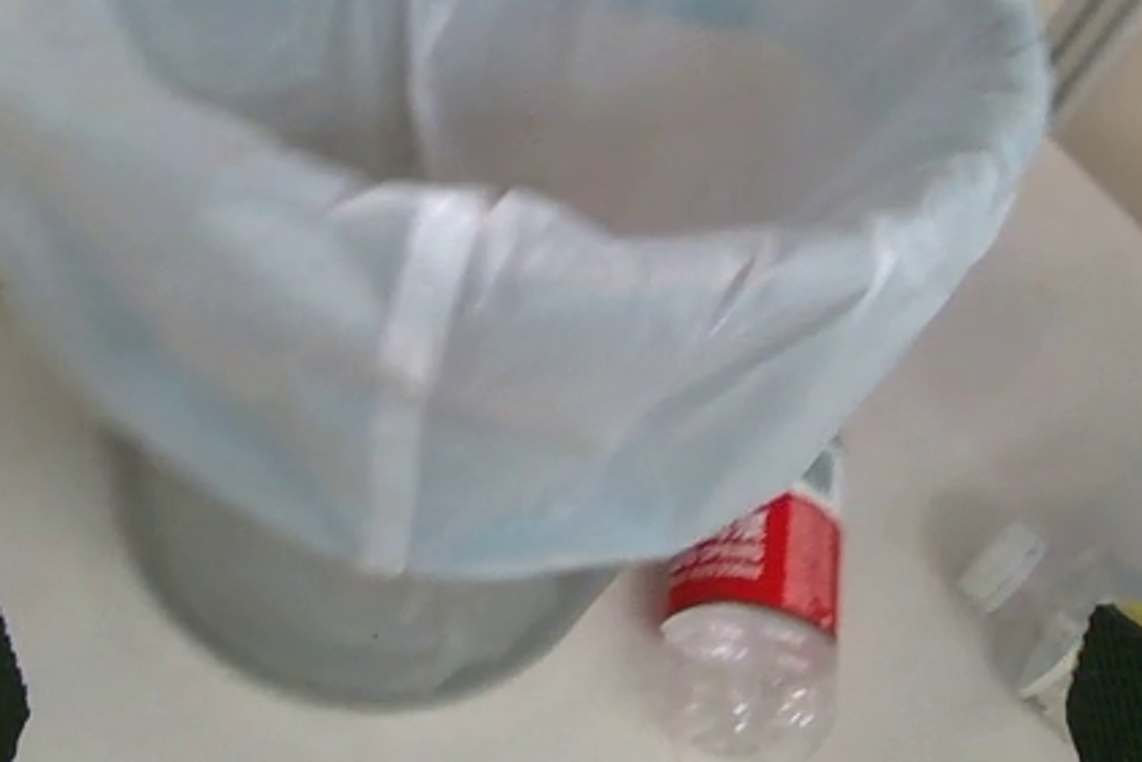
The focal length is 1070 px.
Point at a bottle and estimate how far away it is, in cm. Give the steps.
Location: (751, 602)
Edge pixels: (668, 596), (839, 604)
Apparent size = √((839 - 668)² + (604 - 596)²) = 171 px
Actual size ≈ 6.4 cm
Depth = focal length × actual size / apparent size = 1070 × 6.4 / 171 = 40.0 cm
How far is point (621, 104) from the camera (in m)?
0.41
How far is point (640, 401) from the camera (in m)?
0.20
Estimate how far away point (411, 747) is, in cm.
38.6
